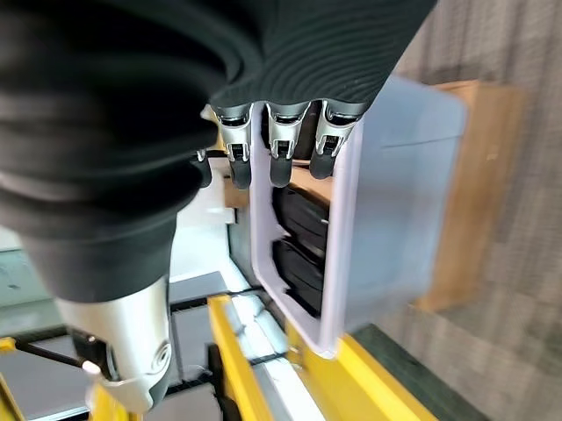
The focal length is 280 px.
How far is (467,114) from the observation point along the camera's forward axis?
0.425 metres

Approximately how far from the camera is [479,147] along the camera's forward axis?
1.478ft

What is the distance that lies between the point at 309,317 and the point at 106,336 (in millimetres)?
588

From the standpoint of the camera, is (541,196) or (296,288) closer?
(541,196)

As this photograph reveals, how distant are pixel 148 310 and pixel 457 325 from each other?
30.25 inches

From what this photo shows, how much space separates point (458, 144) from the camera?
430 millimetres

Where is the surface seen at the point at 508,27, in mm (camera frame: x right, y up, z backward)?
(398, 326, -450)

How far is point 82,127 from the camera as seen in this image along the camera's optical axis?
0.044 meters

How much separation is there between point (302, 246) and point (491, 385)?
1.651 ft

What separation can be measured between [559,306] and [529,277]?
0.060 metres

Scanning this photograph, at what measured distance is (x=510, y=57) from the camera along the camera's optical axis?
1.507 feet

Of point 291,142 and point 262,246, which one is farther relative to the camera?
point 262,246

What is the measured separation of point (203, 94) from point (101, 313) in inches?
2.08

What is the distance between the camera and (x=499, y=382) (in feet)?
1.889

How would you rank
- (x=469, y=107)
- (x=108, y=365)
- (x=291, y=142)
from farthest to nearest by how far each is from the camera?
(x=469, y=107)
(x=291, y=142)
(x=108, y=365)

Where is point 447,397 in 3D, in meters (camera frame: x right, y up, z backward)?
(0.453, -0.438, -0.702)

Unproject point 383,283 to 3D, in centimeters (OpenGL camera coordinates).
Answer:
(19.8, -10.2, -47.8)

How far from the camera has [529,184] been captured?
47.4 centimetres

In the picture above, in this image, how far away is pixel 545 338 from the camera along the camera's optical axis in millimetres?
489

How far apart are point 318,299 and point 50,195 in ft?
1.878

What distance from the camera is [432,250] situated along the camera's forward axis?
0.496 metres

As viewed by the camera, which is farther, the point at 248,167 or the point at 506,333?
the point at 506,333

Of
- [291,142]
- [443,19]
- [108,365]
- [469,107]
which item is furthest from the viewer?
[443,19]
